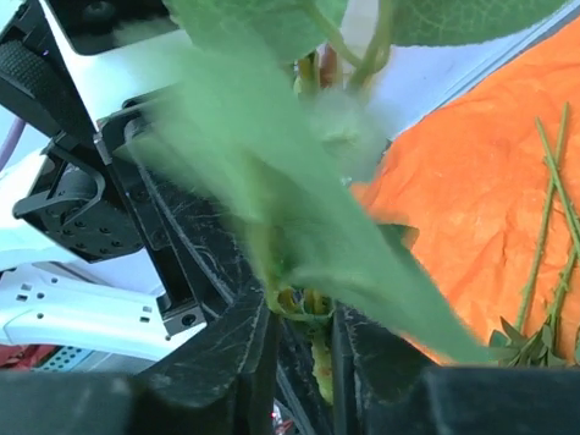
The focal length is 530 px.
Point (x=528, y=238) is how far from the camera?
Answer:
50.7 cm
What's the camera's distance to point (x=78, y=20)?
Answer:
16.2 cm
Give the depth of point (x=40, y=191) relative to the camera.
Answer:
31.9 cm
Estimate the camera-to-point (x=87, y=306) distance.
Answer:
46.2 cm
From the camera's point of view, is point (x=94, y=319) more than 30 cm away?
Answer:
Yes
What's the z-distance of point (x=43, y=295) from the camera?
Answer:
46.3 cm
